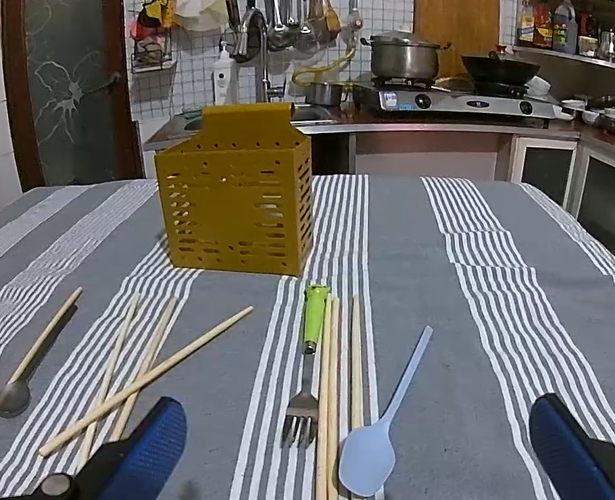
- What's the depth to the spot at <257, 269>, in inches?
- Approximately 17.1 in.
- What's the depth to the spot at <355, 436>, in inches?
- Approximately 9.0 in.
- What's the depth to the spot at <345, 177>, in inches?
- Approximately 27.2 in.
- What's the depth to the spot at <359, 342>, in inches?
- Approximately 12.8 in.
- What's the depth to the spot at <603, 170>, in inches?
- Approximately 47.9 in.
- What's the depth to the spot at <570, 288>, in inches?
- Approximately 14.3 in.
